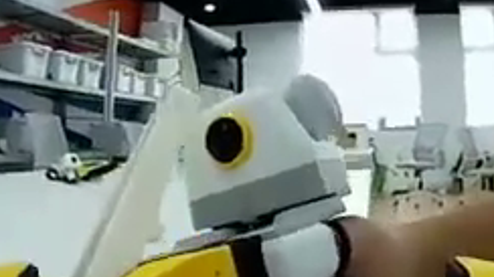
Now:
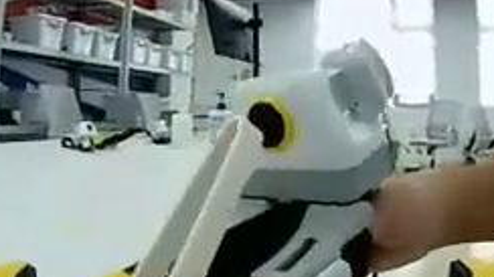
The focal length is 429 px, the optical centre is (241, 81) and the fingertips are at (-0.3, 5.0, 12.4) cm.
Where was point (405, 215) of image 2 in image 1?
[379, 255]
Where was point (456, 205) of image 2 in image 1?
[430, 247]
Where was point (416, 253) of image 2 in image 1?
out of view
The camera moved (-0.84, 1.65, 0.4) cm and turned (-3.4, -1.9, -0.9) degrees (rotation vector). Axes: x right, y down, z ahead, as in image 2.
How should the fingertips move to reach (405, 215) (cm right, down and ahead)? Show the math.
Match in image 1: (379, 255)
Lens distortion: too large to triangulate
Depth by eye ≈ 22.7 cm
Right of the camera ≈ 9.6 cm
Down from the camera ≈ 7.8 cm
From the fingertips = (right, down, depth) - fingertips = (9.6, 7.8, 22.7) - (-0.3, 5.0, 12.4) = (9.9, 2.8, 10.3) cm
Between the fingers? no
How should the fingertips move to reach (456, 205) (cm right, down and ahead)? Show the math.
Match in image 1: (430, 247)
Lens distortion: too large to triangulate
Depth by eye ≈ 24.5 cm
Right of the camera ≈ 14.0 cm
Down from the camera ≈ 8.1 cm
From the fingertips = (right, down, depth) - fingertips = (14.0, 8.1, 24.5) - (-0.3, 5.0, 12.4) = (14.3, 3.1, 12.1) cm
Between the fingers? no
